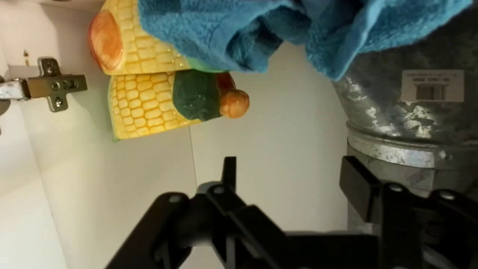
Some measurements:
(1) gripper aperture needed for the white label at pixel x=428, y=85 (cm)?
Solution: It measures about 3 centimetres.
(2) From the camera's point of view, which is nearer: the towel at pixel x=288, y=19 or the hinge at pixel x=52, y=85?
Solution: The closer one is the towel.
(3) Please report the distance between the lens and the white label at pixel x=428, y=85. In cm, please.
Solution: It's 26 centimetres away.
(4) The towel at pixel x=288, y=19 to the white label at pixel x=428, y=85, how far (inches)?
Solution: My estimate is 7 inches.
